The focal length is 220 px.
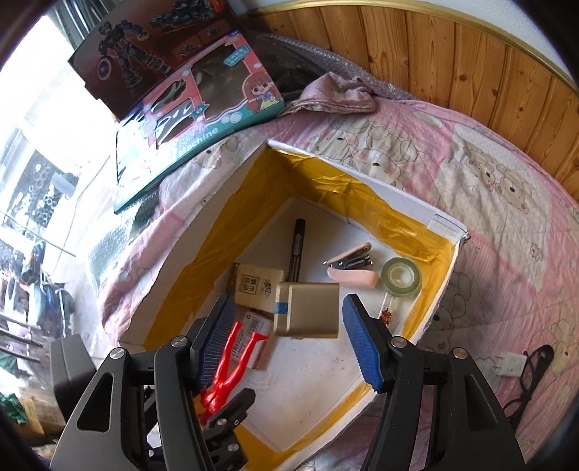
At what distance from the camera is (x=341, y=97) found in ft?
1.196

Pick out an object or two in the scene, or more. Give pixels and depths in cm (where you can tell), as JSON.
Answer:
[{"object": "pink stapler", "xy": [353, 268], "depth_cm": 25.2}, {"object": "black pen", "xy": [297, 250], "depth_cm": 29.3}, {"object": "white box", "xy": [440, 226], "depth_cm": 15.6}, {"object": "bed", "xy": [499, 203]}, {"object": "gold tin", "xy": [308, 310]}, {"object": "tan carton", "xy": [259, 286], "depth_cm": 27.2}]

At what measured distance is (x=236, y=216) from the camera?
263mm

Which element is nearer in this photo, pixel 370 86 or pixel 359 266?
pixel 359 266

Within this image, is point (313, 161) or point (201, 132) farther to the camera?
point (201, 132)

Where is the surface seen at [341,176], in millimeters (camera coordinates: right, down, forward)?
(52, -60, 202)

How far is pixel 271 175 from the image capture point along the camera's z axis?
0.269 m

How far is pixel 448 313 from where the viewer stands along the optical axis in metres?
0.208

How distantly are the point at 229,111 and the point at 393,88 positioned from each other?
0.349 meters

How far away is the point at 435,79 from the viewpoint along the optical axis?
0.878ft

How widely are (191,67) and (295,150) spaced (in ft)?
1.520

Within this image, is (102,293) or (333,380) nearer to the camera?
(333,380)

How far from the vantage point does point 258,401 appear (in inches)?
9.23

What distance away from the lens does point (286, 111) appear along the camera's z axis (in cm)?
37.7

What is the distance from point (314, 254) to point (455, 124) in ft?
1.232

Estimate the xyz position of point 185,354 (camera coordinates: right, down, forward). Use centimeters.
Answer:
(-3.9, 4.4, 7.2)

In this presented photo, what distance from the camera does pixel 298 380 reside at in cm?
23.5

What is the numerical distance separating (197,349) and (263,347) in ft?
0.699
